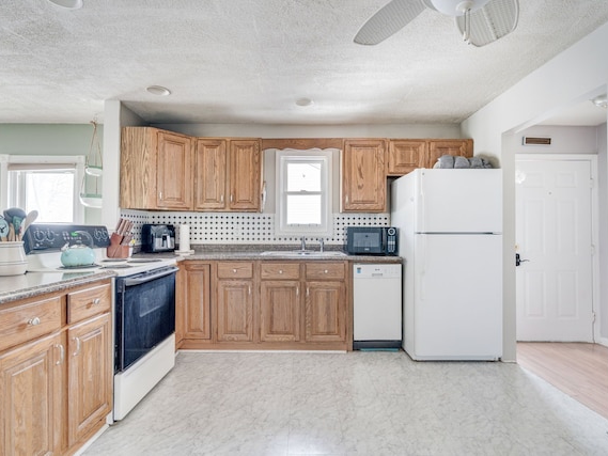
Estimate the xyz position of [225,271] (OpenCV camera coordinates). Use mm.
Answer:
(-753, 424, 3580)

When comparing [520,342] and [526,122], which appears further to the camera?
[520,342]

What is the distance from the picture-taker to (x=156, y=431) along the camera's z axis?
2.16 metres

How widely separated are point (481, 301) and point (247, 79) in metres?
2.73

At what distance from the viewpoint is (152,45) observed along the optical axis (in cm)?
242

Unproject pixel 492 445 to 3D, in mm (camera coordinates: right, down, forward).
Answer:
(1022, 1185, 2007)

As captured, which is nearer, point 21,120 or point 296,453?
point 296,453

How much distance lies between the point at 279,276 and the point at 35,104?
9.52 feet

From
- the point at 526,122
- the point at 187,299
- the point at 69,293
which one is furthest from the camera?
the point at 187,299

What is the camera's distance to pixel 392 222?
13.6ft

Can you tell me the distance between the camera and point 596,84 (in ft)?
7.20

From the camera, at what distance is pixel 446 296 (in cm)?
323

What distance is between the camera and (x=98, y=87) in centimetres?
315

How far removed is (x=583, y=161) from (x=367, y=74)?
2.83m

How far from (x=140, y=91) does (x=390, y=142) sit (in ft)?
8.08

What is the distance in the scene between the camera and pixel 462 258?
3.22 m

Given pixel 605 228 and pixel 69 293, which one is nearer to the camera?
pixel 69 293

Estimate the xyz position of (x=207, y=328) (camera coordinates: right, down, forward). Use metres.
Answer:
(-0.92, 0.97, 3.57)

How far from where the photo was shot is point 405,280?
3.57 metres

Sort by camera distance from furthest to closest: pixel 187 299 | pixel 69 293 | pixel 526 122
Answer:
1. pixel 187 299
2. pixel 526 122
3. pixel 69 293

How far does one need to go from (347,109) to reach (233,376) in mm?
2665

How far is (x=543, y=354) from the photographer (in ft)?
11.7

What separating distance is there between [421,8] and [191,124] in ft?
10.6
